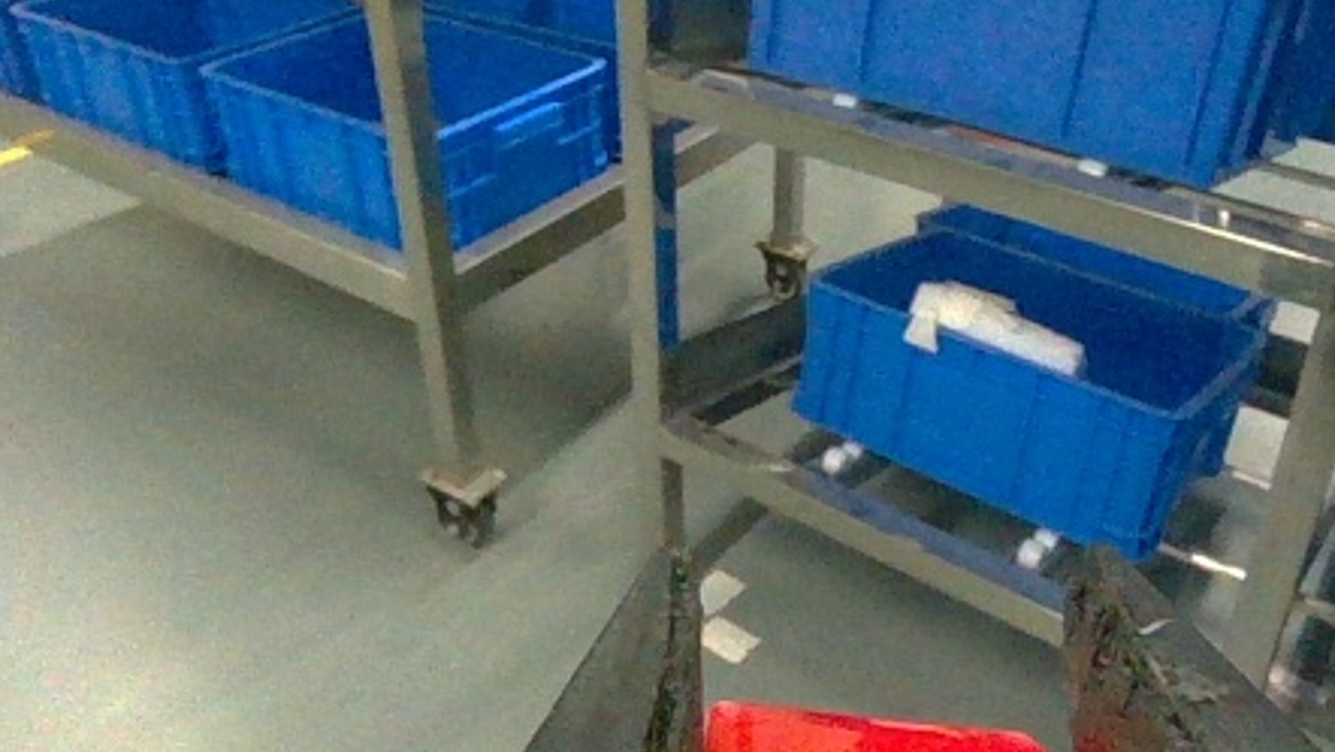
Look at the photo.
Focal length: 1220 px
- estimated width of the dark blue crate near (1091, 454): 18 inches.
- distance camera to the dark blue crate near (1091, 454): 46 inches.
